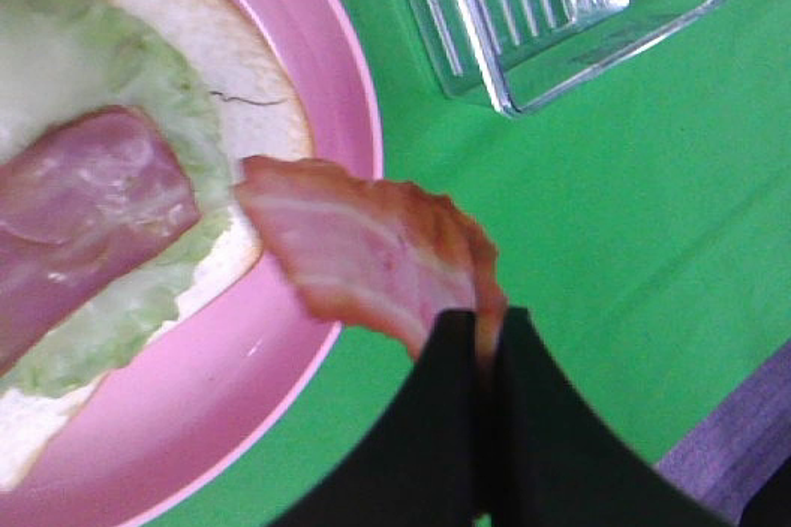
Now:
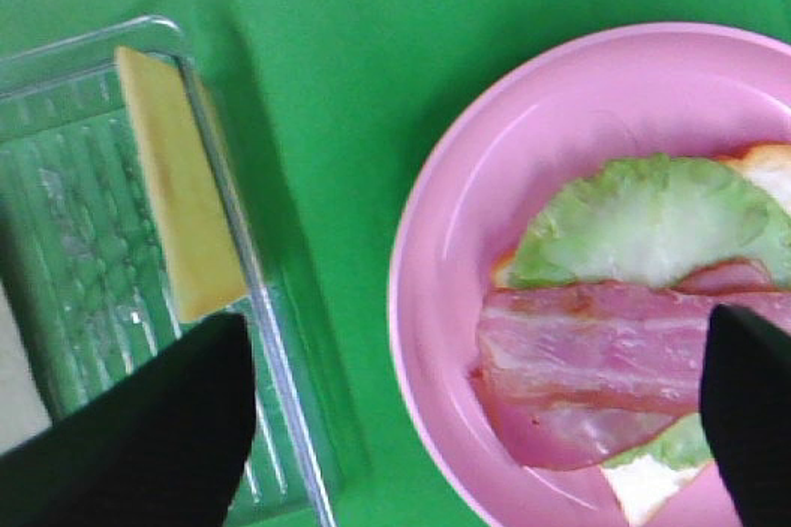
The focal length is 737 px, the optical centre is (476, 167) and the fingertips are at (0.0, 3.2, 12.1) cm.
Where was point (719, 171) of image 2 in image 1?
out of view
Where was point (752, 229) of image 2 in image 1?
[127, 70]
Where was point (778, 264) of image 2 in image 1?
[168, 110]
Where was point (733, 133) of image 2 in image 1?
out of view
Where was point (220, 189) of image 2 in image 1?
out of view
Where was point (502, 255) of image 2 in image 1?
out of view
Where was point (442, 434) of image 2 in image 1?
out of view
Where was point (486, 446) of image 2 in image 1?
out of view
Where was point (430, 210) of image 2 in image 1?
out of view
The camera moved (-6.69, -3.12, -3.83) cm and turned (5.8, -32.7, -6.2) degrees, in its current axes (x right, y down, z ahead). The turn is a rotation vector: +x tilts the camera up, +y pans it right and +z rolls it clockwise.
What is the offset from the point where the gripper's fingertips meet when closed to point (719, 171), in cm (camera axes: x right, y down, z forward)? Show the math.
In image 1: out of view, so can't triangulate
Depth by eye ≈ 27.1 cm
Right of the camera = (x - centre x) · depth / focal length = (719 - 476) · 27.1 / 737 = 8.9 cm
Down from the camera = (y - centre y) · depth / focal length = (171 - 167) · 27.1 / 737 = 0.1 cm
From the fingertips = (right, down, depth) - fingertips = (8.9, 0.1, 27.1) - (0.0, 3.2, 12.1) = (8.9, -3.1, 15.0) cm
Between the fingers? no
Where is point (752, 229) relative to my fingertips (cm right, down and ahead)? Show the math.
In image 1: (127, 70)
Lens distortion: small
With the camera's turn undone = (127, 70) rotated by (-5.8, 32.7, 6.2) degrees = (579, 140)
Parallax in x = 579 - 752 = -173 px
Pixels from centre = 579 - 476 = 103 px
Depth = (focal length · move right - pixels from centre · move ahead) / parallax = (737 · (-6.69) - 103 · (-3.83)) / (-173) = (-4930.53 - (-394.49)) / (-173) = -4536.04 / (-173) = 26.2 cm
Right of the camera = (x - centre x) · depth / focal length = (752 - 476) · 26.2 / 737 = 9.8 cm
Down from the camera = (y - centre y) · depth / focal length = (229 - 167) · 26.2 / 737 = 2.2 cm
From the fingertips = (right, down, depth) - fingertips = (9.8, 2.2, 26.2) - (0.0, 3.2, 12.1) = (9.8, -1.0, 14.1) cm
Between the fingers? no
